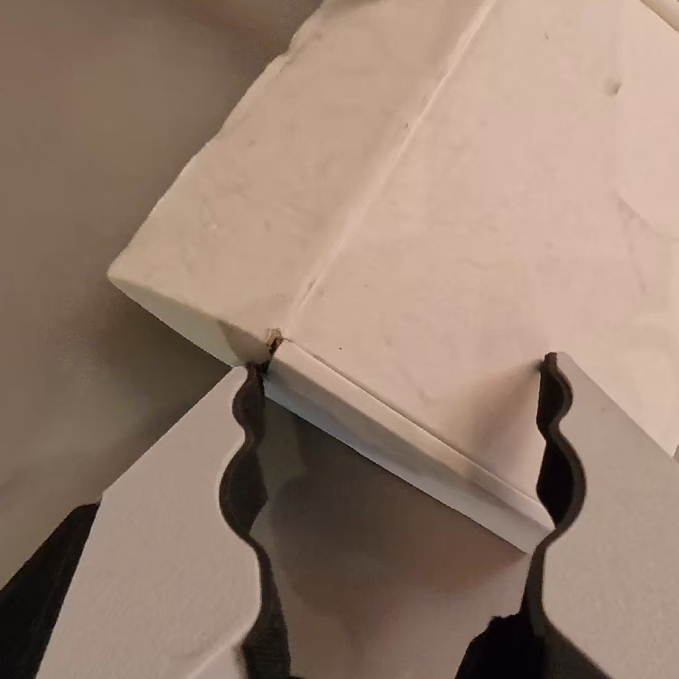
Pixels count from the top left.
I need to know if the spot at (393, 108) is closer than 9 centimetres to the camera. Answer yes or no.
No
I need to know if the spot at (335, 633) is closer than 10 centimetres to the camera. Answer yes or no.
No
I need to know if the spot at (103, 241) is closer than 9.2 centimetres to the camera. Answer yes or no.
No
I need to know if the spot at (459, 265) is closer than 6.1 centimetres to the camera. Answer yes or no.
No
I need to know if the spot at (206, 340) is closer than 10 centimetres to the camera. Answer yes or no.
No
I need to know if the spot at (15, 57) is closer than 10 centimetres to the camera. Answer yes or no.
No
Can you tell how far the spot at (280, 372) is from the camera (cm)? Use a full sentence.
The distance between the lens and the spot at (280, 372) is 14.0 centimetres.
